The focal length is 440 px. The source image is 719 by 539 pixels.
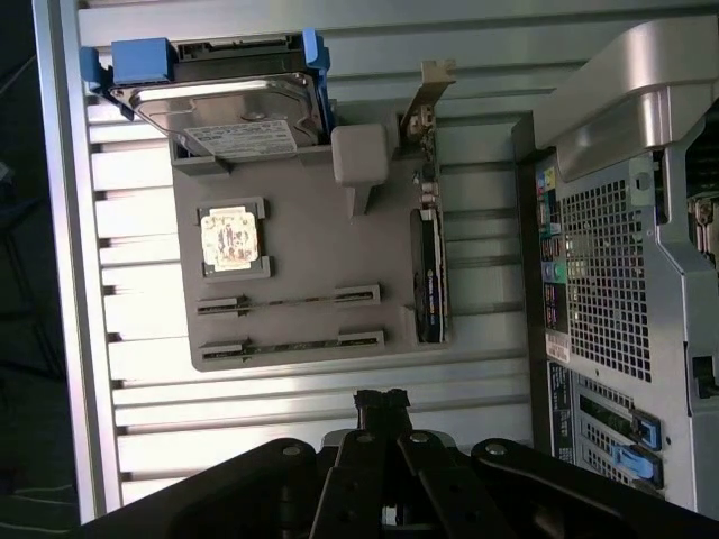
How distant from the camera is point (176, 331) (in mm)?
372

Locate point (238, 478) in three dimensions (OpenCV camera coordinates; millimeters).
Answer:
(-24, 41, 89)

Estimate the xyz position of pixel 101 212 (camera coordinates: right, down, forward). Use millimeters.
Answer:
(-215, -52, 368)

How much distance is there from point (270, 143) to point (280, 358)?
0.557 ft

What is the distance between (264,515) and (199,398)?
1.005 ft

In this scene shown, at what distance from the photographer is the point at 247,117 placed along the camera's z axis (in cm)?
25.5

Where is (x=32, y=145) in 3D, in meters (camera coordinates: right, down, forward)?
(-0.894, -0.356, 1.198)

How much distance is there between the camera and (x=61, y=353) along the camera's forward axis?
115.3 centimetres

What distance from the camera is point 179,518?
76 millimetres

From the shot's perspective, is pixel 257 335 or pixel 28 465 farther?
pixel 28 465

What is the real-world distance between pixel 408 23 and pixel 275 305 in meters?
0.261

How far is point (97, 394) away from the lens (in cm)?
37.1

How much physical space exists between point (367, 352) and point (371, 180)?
17.4 centimetres

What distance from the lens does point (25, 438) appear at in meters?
1.201

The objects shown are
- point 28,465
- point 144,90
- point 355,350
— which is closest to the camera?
point 144,90

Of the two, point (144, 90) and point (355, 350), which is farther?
point (355, 350)

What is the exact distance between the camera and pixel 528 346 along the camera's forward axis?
0.358 m

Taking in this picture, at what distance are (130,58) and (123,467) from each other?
0.328 m

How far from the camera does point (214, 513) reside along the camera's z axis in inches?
3.26

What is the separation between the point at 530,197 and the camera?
352mm

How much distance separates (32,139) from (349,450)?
147.3 cm

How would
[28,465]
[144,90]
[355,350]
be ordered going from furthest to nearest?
[28,465] → [355,350] → [144,90]

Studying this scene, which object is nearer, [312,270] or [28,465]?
[312,270]
